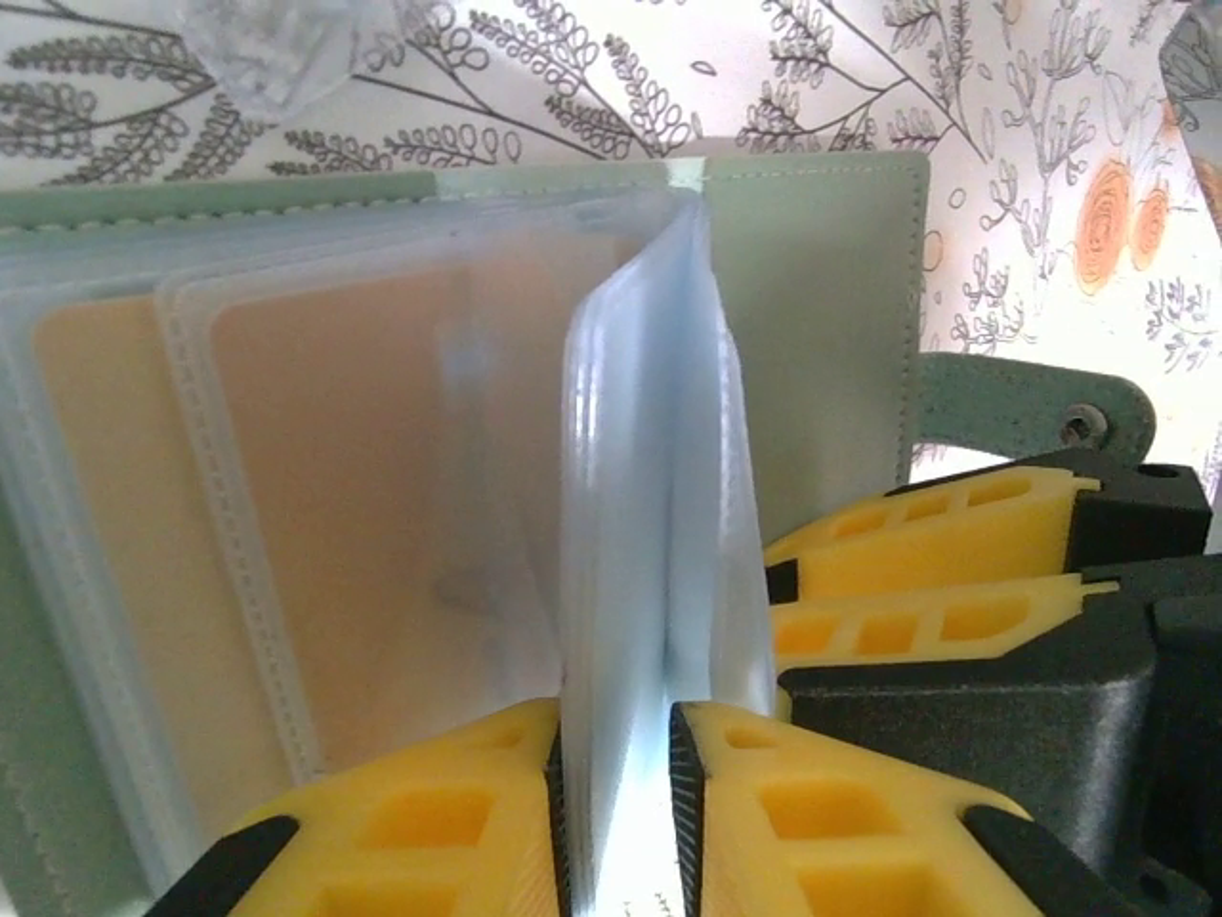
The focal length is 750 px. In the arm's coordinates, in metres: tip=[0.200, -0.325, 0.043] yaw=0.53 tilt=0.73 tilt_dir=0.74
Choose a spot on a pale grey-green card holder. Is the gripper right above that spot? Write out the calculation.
Pale grey-green card holder: pixel (821, 249)
Where the gripper would land: (517, 649)
Offset right in the picture ≈ 0.072 m
Offset up in the picture ≈ 0.055 m
Picture right, in the arm's axes = (cos(yaw), sin(yaw)) = (cos(0.53), sin(0.53)) = (0.863, 0.506)
Picture up, in the arm's axes = (-sin(yaw), cos(yaw)) = (-0.506, 0.863)
Move = offset right × picture right + offset up × picture up = 0.072 × (0.863, 0.506) + 0.055 × (-0.506, 0.863) = (0.034, 0.084) m
Target = tip + move = (0.200, -0.325) + (0.034, 0.084) = (0.234, -0.241) m
Distance to move = √(0.034² + 0.084²) = 0.091 m
Lined up (within 0.02 m)? 0.091 ≥ 0.02, so no
